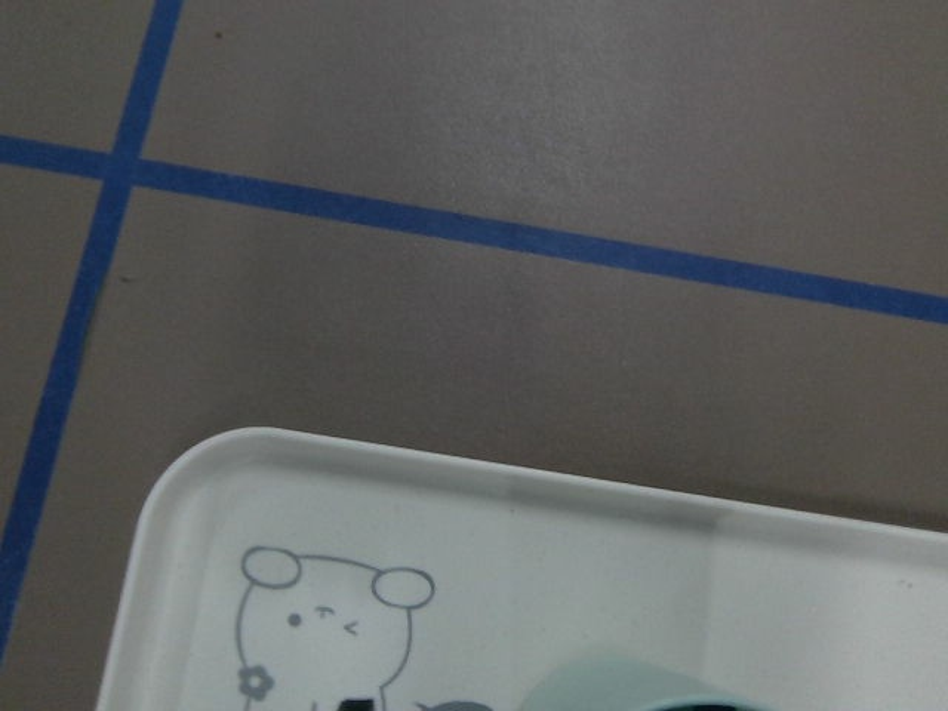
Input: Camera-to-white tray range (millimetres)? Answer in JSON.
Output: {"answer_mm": 210}
